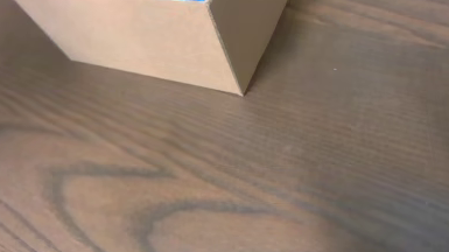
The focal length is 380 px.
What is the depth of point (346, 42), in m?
0.330
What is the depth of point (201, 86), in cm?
33.2
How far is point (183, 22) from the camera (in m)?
0.259
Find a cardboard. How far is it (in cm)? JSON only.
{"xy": [189, 41], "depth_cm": 27.6}
